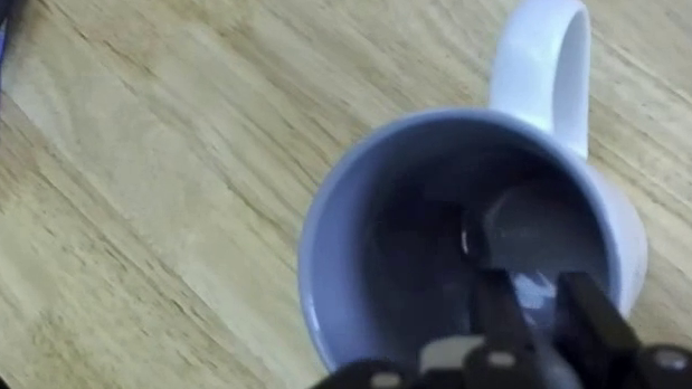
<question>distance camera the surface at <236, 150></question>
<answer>The camera is 37.9 cm from the surface at <236, 150>.</answer>
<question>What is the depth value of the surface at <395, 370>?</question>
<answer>Approximately 12.1 cm.</answer>
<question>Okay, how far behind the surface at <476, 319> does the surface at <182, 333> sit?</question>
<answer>24.1 cm more distance.</answer>
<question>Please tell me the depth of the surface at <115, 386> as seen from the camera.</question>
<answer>That's 41.2 cm.</answer>
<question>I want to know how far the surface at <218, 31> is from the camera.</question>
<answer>It's roughly 38.4 cm from the lens.</answer>
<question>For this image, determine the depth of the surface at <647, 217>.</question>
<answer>Estimated at 29.8 cm.</answer>
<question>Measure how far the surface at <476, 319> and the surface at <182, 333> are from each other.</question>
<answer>I'd say 26.5 cm.</answer>
